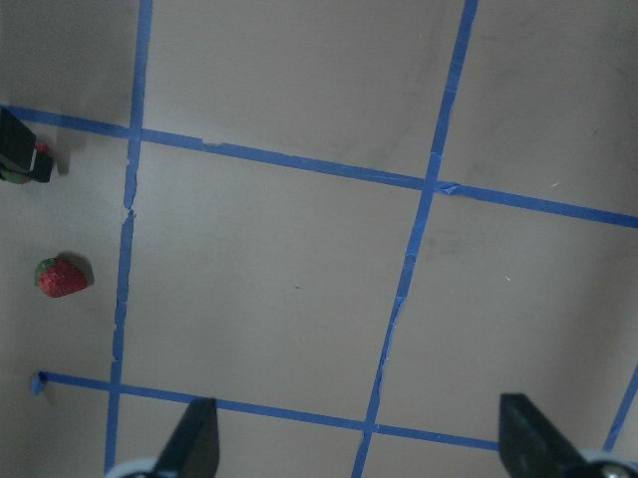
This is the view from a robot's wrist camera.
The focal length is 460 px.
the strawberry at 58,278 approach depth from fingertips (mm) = 215
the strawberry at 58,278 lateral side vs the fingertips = left
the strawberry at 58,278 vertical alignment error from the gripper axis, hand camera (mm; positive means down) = -4
